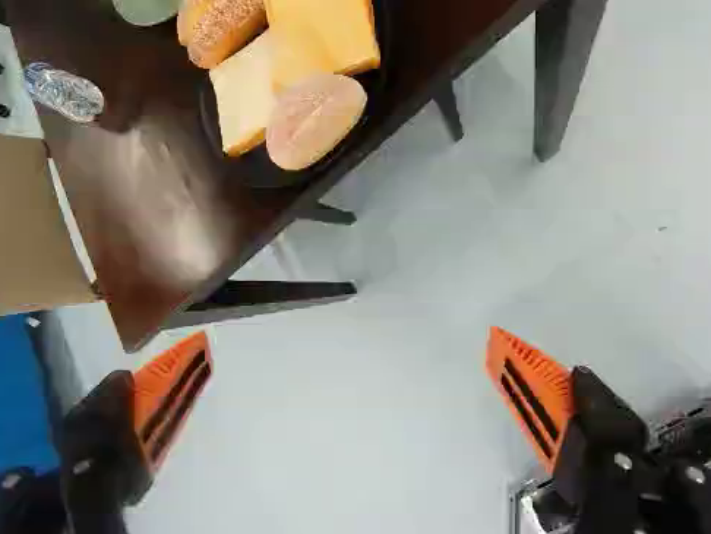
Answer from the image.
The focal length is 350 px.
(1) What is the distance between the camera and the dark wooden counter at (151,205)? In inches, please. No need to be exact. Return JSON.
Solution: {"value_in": 19}
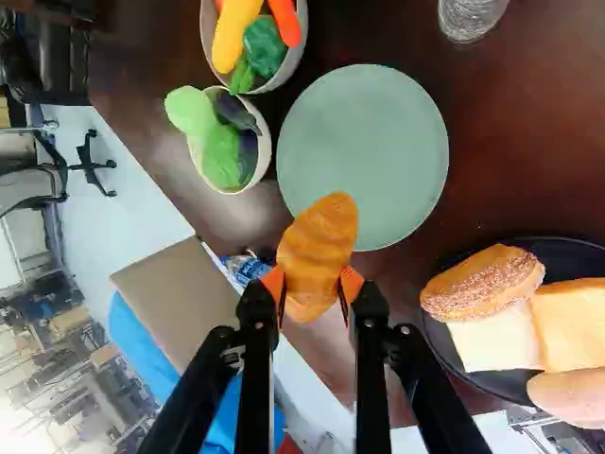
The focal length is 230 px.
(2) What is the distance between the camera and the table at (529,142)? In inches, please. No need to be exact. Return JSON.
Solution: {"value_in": 10}
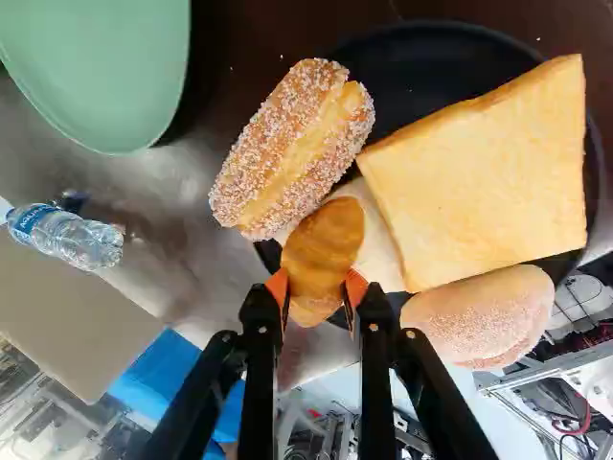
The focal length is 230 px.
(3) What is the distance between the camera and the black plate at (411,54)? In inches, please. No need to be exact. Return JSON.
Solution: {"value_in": 5}
